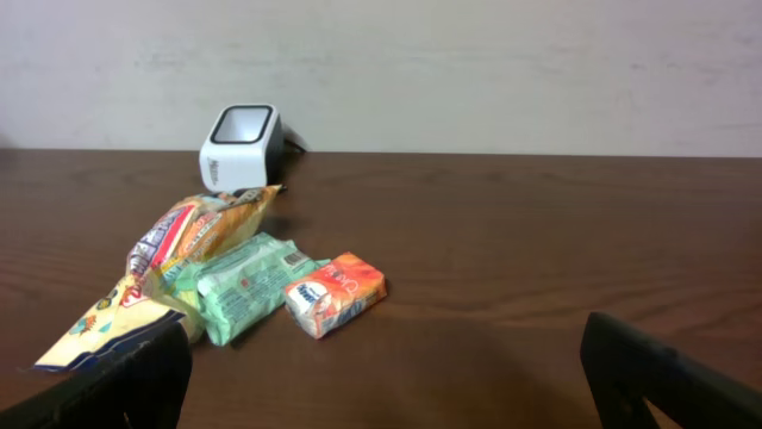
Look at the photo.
1. Mirror this picture across its vertical midline: is the green pack now right or left of centre?
Right
2. In normalised coordinates running from -1 at the right edge to +1 at the left edge, is the green pack's horizontal coordinate positive or negative?
Positive
